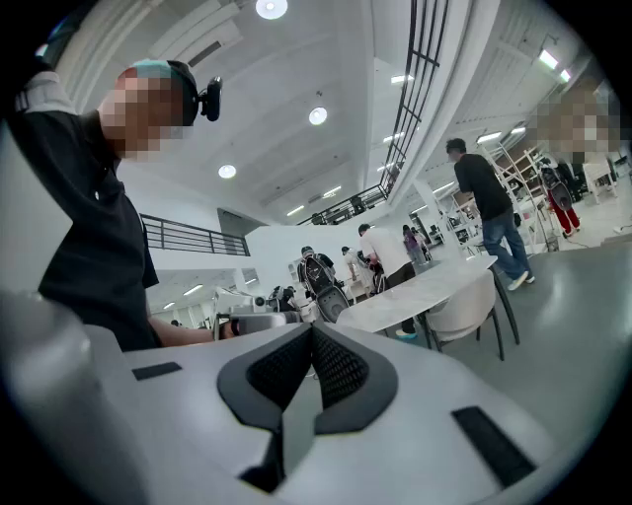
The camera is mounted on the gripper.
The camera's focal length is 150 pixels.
**Question:** Along the viewing direction, how far away is pixel (380, 269)? I need it in centimetres. No need to be exact. Digits only.
**Answer:** 190

**Question:** Need depth of pixel (433, 206) from the camera. I need it in centimetres. No need to be exact. Digits only.
**Answer:** 315

**Question:** Camera distance of pixel (214, 153)? I need it in centimetres. No need to be exact. Digits only.
**Answer:** 385

**Question:** Tell me the distance between the camera and pixel (275, 178). I need it in centimetres. No need to be exact. Digits only.
**Answer:** 623

**Question:** Could you estimate how far pixel (239, 197) is from the camera? I need it in centimetres. No need to be exact. Digits only.
**Answer:** 613

**Question:** How far back from the lens is pixel (425, 137)? I need it in centimetres. No need to be exact. Digits only.
**Answer:** 207

**Question:** Depth of pixel (449, 229) from the viewer? I need it in centimetres. No need to be exact. Digits only.
**Answer:** 294

**Question:** need distance pixel (380, 269) to pixel (449, 229)
I need it in centimetres. No need to be exact. Digits only.
**Answer:** 278

